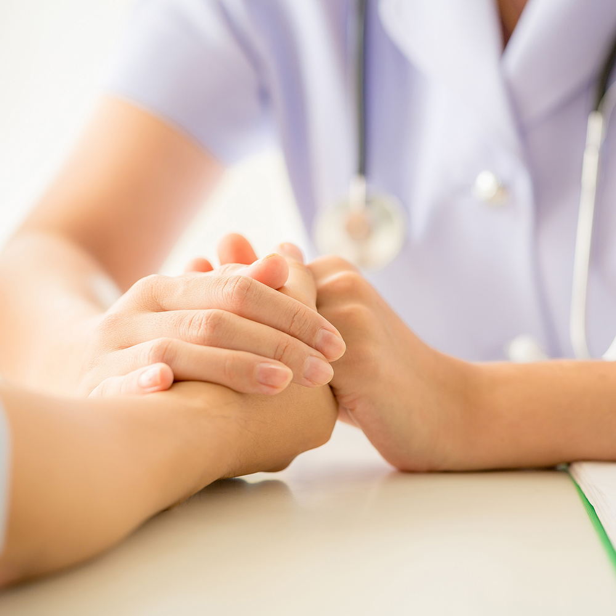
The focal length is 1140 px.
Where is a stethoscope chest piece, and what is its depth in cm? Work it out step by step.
Position in the image: (363, 230)
Opposite edges: (315, 234), (405, 226)
Size in the image = sqrt((405 - 315)^2 + (234 - 226)^2) = 90 px
True size: about 4.5 cm
Depth = focal length * true size / size in the image = 1140 * 4.5 / 90 = 57.0 cm
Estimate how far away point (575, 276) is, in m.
0.53
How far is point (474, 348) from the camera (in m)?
0.57
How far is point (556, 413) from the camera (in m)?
0.40
